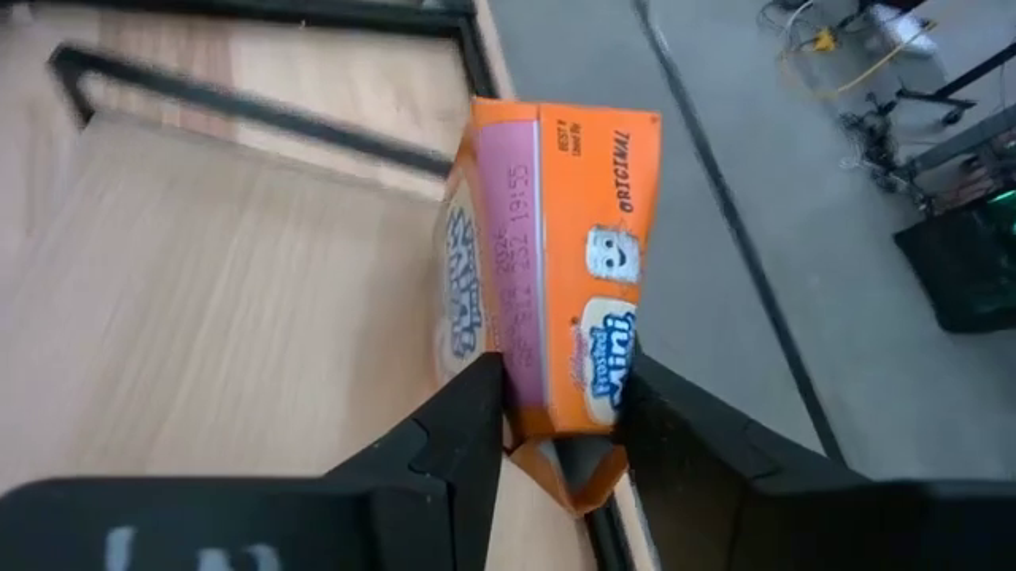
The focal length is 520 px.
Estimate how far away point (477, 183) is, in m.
0.114
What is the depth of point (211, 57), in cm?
37.9
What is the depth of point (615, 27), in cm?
200.7
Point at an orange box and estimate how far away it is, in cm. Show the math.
Location: (542, 237)
Opposite edges: (518, 463), (558, 105)
Apparent size = sqrt((558 - 518)^2 + (463 - 105)^2) = 360 px
Physical size ≈ 7.4 cm
Depth = focal length * physical size / apparent size = 520 * 7.4 / 360 = 10.7 cm
